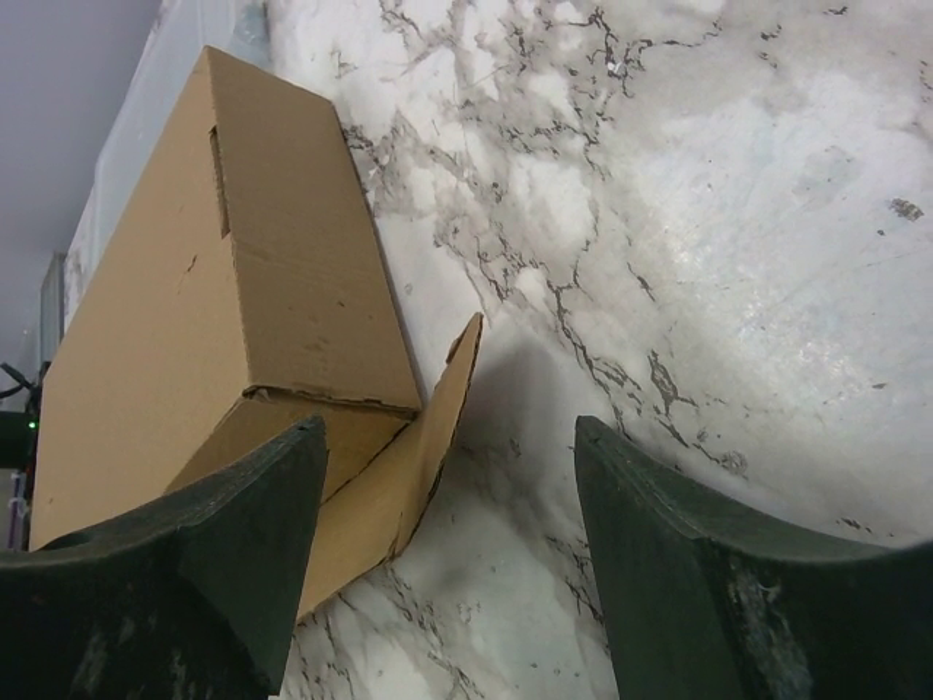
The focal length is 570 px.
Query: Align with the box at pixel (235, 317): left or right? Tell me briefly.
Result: To reach the box at pixel (235, 317), the hand has to go left.
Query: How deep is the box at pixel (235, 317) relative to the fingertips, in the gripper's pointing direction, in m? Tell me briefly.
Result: To be level with the box at pixel (235, 317), the gripper must still advance 0.034 meters.
